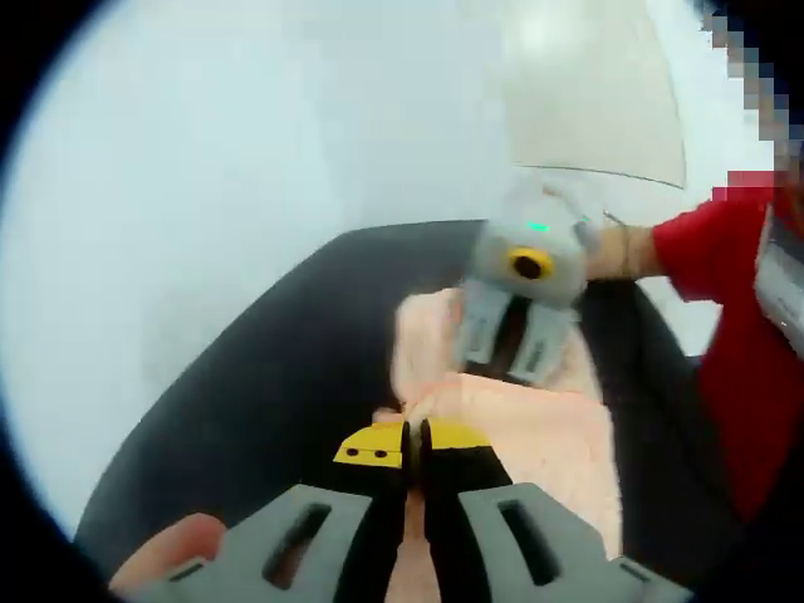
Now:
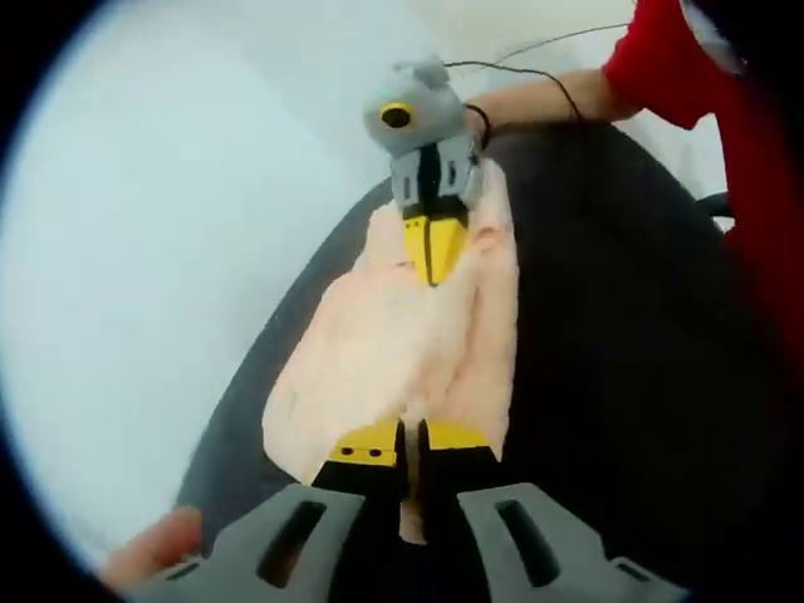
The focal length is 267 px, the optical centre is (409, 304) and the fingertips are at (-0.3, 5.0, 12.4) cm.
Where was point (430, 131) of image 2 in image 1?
[548, 294]
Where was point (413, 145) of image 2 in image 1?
[514, 290]
